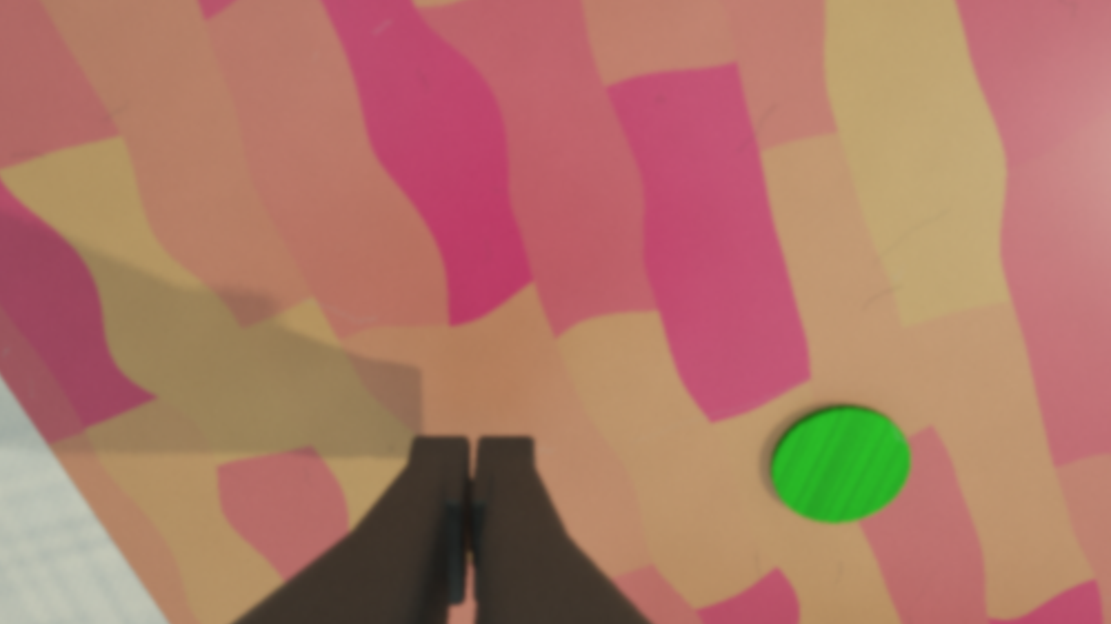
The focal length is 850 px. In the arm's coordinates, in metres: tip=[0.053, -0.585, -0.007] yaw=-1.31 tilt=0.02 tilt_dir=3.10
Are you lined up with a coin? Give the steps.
Coin: at (841, 463)
Spot straight below the gripper: (480, 429)
Error right in the picture: about 0.068 m
Error up in the picture: about -0.006 m
Picture right, in the arm's axes = (cos(yaw), sin(yaw)) = (cos(-1.31), sin(-1.31)) = (0.258, -0.966)
Picture up, in the arm's axes = (-sin(yaw), cos(yaw)) = (0.966, 0.258)
Move = error right * picture right + error up * picture up = 0.068 * (0.258, -0.966) + (-0.006) * (0.966, 0.258) = (0.012, -0.067) m
Goal = tip + move = (0.053, -0.585) + (0.012, -0.067) = (0.065, -0.652) m
Length of the move = sqrt(0.012^2 + (-0.067)^2) = 0.068 m
Lined up (within 0.02 m)? 0.068 >= 0.02, so no
